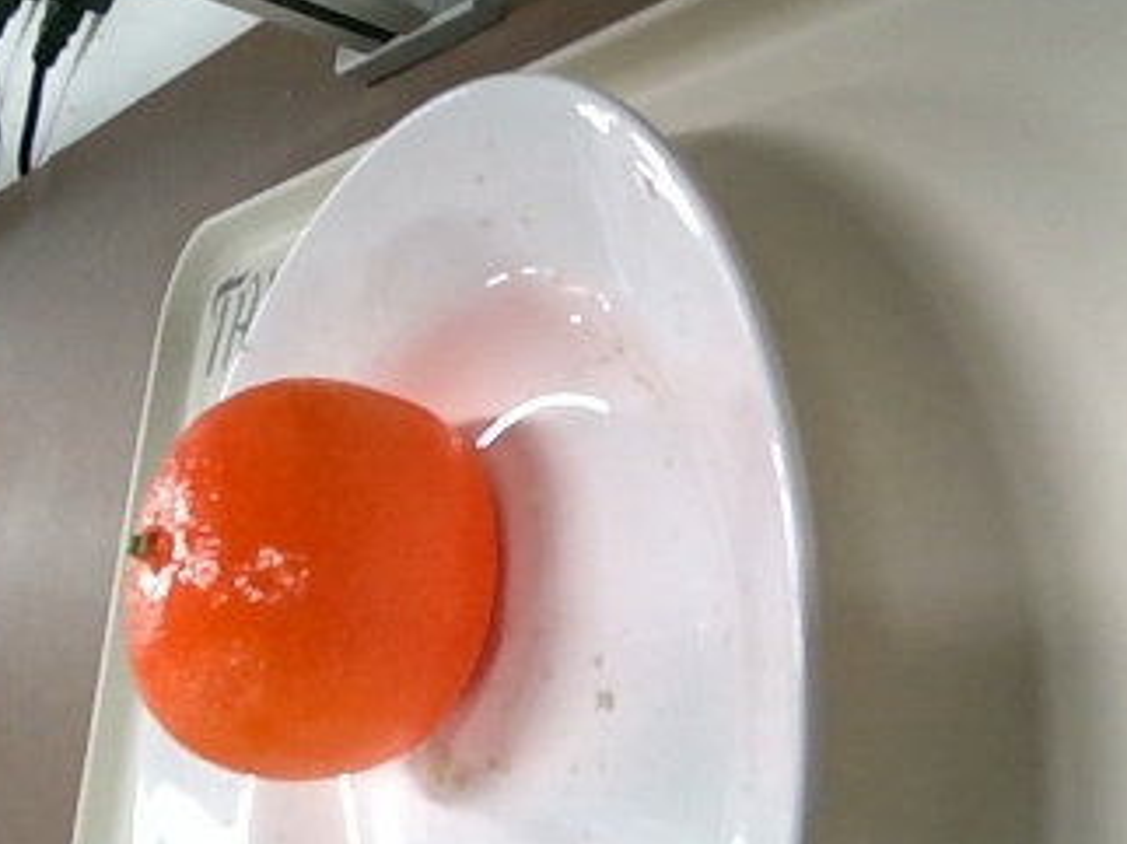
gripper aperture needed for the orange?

6.4 centimeters

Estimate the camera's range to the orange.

22.8 centimeters, roughly.

